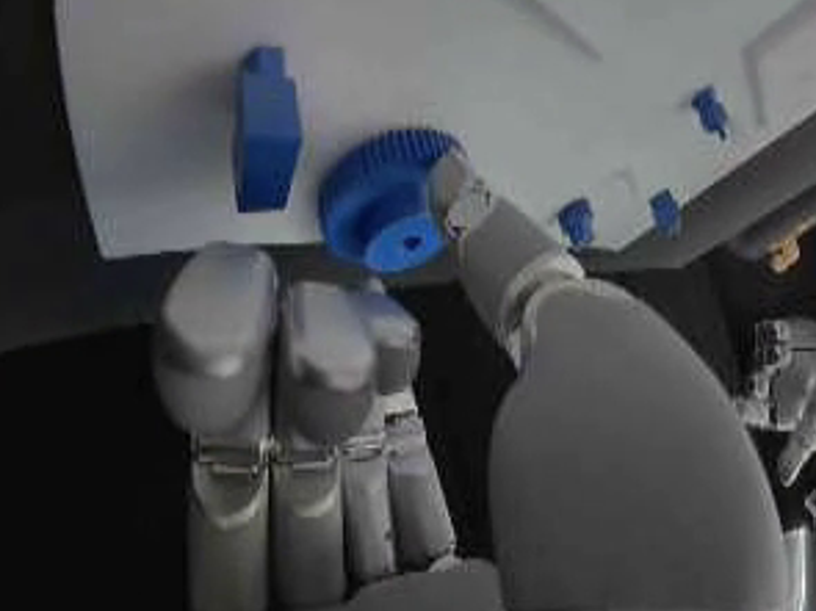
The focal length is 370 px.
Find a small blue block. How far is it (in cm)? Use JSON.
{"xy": [266, 128], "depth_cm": 6.3}
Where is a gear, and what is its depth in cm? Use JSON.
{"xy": [391, 203], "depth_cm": 12.2}
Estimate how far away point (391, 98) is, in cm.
10.1
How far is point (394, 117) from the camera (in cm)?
10.8
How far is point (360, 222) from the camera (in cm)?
12.9
